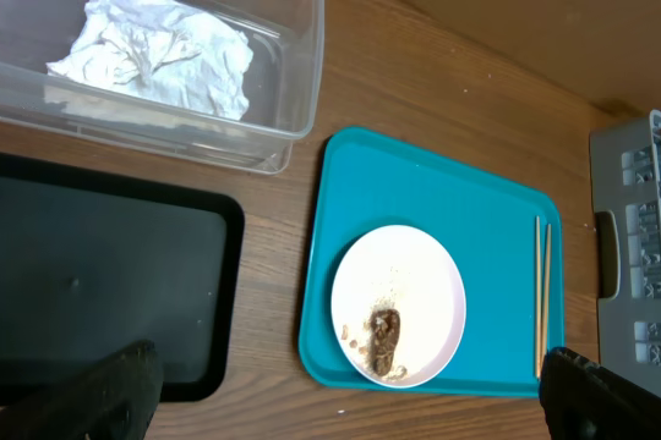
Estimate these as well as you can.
What's the sideways correction so the jaws line up with the round white plate located at [395, 268]? (in centimeters)

Should be 5.2cm to the right.

Which way to the black tray located at [99, 252] from the tool tip, left or right?

left

how much left or right till im lined up with the teal tray located at [391, 183]
(in centimeters)

About 4.9cm to the right, I think.

How far is the round white plate located at [395, 268] in front of your fingers, counting only the direction they point? (in centimeters)

Roughly 33.7cm.

